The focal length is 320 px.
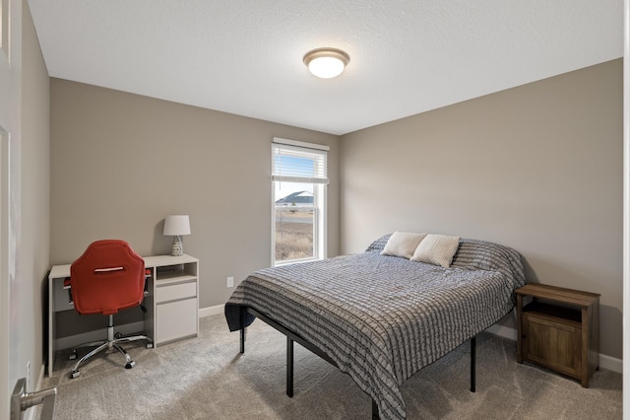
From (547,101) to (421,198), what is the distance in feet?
5.03

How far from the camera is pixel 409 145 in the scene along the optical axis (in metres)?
3.99

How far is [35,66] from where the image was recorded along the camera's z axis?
84.3 inches

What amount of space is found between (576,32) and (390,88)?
1385 mm

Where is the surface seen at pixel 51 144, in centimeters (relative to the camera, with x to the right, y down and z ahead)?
(-233, -58, 280)

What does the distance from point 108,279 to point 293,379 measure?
161cm

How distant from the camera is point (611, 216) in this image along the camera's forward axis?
2482 mm

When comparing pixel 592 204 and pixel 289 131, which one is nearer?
pixel 592 204

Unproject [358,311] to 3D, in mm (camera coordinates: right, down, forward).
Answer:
(251, 579, 1819)

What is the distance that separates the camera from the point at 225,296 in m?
3.86

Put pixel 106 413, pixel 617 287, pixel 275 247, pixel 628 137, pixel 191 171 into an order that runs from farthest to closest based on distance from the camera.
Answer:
pixel 275 247 → pixel 191 171 → pixel 617 287 → pixel 106 413 → pixel 628 137

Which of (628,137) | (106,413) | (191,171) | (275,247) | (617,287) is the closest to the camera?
(628,137)

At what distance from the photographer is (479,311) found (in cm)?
228

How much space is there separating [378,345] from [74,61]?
9.98ft

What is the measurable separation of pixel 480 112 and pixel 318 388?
300 centimetres

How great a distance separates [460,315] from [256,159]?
9.66 feet

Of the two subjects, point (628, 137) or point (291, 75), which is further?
point (291, 75)

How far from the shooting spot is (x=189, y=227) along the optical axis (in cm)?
341

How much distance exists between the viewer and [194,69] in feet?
8.68

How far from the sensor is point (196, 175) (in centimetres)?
361

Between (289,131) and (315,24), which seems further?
(289,131)

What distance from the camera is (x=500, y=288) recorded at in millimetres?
2582

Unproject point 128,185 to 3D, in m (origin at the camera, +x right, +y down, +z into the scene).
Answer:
(-1.88, -0.24, 3.20)
